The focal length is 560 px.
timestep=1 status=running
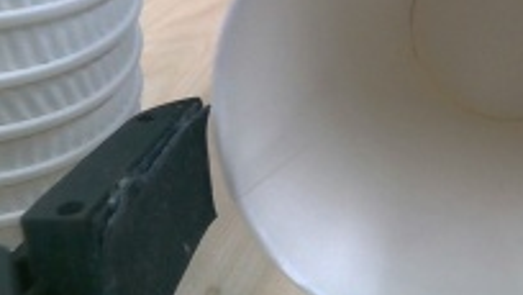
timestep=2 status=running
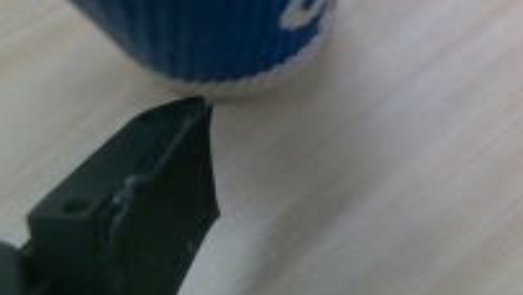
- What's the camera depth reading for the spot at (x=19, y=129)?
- 16.0 centimeters.
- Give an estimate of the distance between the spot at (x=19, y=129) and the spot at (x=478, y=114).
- 12.2 centimeters.
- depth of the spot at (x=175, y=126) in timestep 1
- 8.9 centimeters.
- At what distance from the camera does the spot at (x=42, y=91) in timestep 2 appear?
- 16.3 centimeters.
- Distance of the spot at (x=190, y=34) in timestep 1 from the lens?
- 33.9 centimeters.
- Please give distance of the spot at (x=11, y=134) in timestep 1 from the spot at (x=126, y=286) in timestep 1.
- 7.8 centimeters.
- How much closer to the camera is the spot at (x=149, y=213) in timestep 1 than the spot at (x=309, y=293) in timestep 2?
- 5.6 centimeters.
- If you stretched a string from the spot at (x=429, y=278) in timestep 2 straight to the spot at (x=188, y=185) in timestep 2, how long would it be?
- 7.1 centimeters.
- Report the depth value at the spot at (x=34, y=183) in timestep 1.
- 15.4 centimeters.
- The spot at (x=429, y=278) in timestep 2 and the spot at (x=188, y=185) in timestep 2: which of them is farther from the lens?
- The spot at (x=429, y=278) in timestep 2.
